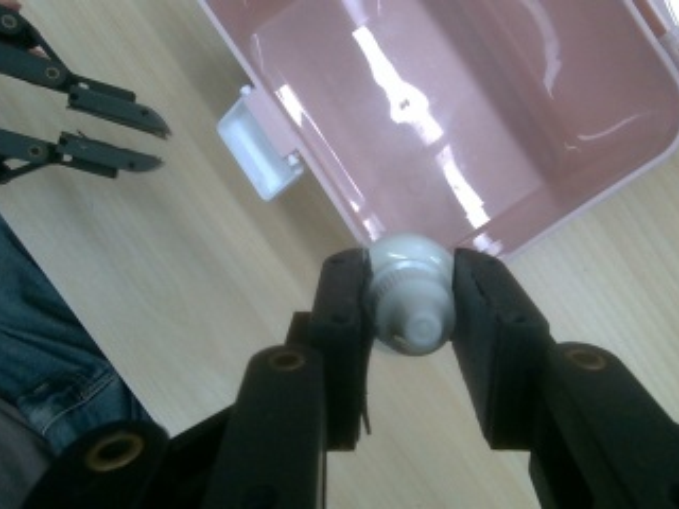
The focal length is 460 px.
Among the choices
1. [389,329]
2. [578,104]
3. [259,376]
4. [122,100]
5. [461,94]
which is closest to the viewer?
[259,376]

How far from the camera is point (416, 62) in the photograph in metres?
0.32

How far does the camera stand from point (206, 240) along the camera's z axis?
0.34 metres

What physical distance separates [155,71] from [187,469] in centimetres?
33.1

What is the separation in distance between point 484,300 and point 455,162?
258 millimetres

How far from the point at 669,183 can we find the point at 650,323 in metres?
0.10

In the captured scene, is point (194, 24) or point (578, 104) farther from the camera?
point (194, 24)

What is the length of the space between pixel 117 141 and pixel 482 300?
1.077 ft

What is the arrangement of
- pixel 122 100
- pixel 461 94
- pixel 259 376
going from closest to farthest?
pixel 259 376, pixel 122 100, pixel 461 94

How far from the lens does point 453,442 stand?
1.094 ft

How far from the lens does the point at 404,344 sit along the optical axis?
90 mm

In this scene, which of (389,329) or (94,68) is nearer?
(389,329)

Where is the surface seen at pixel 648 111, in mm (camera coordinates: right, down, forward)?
(150, -69, 214)

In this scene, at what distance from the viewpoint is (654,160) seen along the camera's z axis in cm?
19.2

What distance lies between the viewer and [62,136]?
7.74 inches

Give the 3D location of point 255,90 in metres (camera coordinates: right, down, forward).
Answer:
(-0.036, -0.071, 0.201)

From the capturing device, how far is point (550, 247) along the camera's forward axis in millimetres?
321

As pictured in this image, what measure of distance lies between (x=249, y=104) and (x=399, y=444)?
25.8 cm

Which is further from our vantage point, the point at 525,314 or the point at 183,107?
the point at 183,107

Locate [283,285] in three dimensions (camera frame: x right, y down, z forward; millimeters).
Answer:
(-40, 22, 335)

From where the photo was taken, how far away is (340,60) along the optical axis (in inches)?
12.62

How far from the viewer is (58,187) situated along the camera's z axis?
0.34m

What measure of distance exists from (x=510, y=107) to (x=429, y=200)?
0.09 metres
